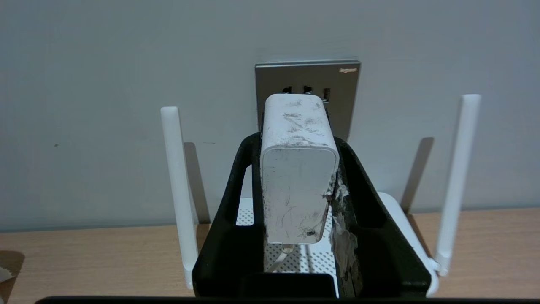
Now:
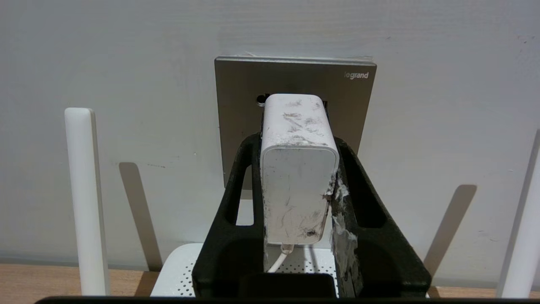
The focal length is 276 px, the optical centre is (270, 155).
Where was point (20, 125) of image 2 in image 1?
[110, 122]
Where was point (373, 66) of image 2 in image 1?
[359, 64]
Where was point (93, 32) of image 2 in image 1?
[167, 54]
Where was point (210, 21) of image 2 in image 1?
[248, 41]
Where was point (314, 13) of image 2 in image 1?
[318, 31]
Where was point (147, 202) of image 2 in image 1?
[201, 171]
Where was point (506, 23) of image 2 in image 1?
[442, 28]
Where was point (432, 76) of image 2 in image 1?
[398, 66]
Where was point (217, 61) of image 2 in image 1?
[256, 68]
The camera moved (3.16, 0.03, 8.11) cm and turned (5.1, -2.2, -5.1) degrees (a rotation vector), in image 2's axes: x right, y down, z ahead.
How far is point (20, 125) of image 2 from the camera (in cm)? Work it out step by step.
In image 1: (110, 122)
Lens distortion: small
Corrected for the turn = (110, 122) rotated by (-5.1, 2.2, 5.1) degrees = (128, 134)
Shift in x = 128 - 20 = 108 px
Pixels from centre = 128 - 270 = -142 px
Depth = (focal length · move right - pixels from centre · move ahead) / shift = (276 · 3.16 - (-142) · 8.11) / 108 = (872.16 - (-1151.62)) / 108 = 2023.78 / 108 = 18.7 cm
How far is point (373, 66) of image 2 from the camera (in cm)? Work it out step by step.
In image 1: (359, 64)
Lens distortion: small
Corrected for the turn = (359, 64) rotated by (-5.1, 2.2, 5.1) degrees = (375, 98)
Shift in y = 98 - 66 = 32 px
Pixels from centre = 98 - 155 = -57 px
Depth = (focal length · move down - pixels from centre · move ahead) / shift = (276 · 0.03 - (-57) · 8.11) / 32 = (8.28 - (-462.27)) / 32 = 470.55 / 32 = 14.7 cm
